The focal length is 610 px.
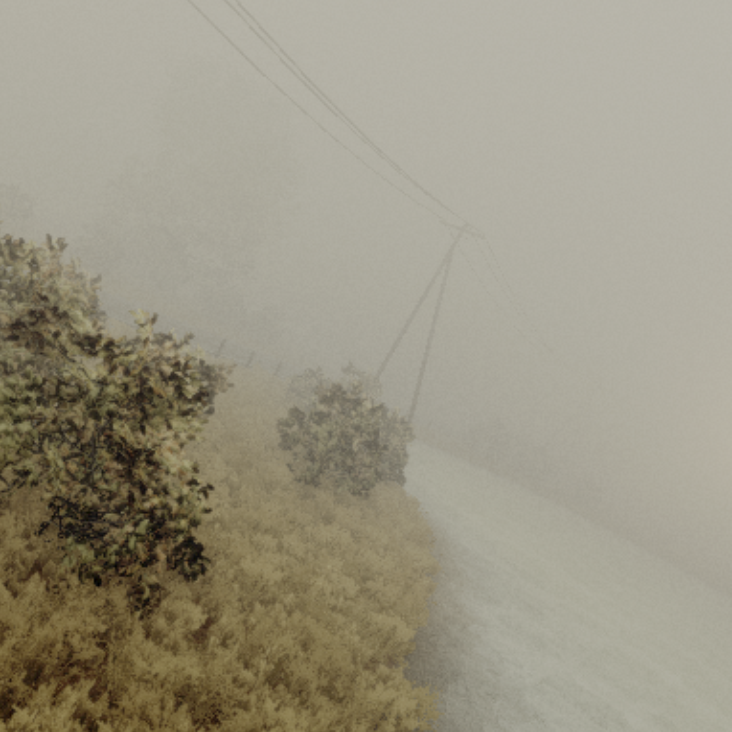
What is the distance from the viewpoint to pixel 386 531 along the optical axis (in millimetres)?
14179

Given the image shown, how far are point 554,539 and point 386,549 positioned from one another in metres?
21.8

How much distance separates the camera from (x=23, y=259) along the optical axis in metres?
8.61

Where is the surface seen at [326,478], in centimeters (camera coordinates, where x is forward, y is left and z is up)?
(1618, 112, -301)

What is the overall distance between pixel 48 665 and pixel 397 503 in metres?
13.4

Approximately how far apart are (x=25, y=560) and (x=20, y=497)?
3.11 feet

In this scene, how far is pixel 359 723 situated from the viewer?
688 cm

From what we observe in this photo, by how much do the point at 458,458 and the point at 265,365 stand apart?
17622mm

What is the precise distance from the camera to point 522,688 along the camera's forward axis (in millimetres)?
11124

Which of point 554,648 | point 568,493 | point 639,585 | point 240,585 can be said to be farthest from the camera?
point 568,493

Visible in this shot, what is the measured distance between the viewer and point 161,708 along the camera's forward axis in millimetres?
5306

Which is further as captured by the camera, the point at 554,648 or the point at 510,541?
the point at 510,541

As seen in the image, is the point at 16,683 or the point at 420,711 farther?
the point at 420,711

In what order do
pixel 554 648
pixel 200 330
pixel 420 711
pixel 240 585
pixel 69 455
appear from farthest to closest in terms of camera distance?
pixel 200 330 > pixel 554 648 > pixel 240 585 > pixel 420 711 > pixel 69 455

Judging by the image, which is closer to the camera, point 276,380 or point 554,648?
point 554,648

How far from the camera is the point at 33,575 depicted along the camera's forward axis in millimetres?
6018

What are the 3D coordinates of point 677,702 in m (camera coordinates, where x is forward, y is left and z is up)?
(15.92, -7.51, -8.30)

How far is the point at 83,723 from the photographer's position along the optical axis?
16.0ft

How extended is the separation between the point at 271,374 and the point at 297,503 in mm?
22426

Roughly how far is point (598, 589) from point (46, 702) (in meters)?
25.1

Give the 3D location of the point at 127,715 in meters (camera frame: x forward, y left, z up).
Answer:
(4.74, 1.96, -2.88)
